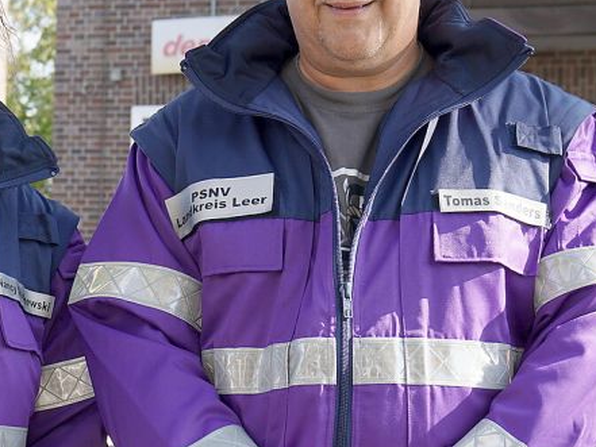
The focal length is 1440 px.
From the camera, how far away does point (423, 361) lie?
2774 millimetres

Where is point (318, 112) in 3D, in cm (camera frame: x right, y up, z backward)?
(4, 24, -305)

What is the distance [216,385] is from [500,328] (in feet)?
1.88

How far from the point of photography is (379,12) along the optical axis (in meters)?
2.94

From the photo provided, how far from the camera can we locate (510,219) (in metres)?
2.89

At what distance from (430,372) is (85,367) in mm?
768

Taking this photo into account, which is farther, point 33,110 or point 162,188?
point 33,110

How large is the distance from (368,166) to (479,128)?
0.78 ft

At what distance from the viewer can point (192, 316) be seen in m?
2.95

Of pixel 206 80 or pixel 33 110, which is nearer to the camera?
pixel 206 80

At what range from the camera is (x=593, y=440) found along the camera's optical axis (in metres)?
2.80

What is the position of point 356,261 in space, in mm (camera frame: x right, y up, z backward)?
(113, -73, -2819)

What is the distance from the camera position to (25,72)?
37214mm

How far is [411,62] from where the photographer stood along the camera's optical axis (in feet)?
10.2

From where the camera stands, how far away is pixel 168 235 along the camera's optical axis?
296 cm

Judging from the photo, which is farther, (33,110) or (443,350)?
(33,110)

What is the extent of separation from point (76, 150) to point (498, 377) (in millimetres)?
13131

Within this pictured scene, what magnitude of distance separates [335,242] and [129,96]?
42.1 feet

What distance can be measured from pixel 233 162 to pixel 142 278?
30cm

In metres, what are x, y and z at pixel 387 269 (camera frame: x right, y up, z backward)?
(0.17, -0.09, -2.82)

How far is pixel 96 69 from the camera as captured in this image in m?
15.6
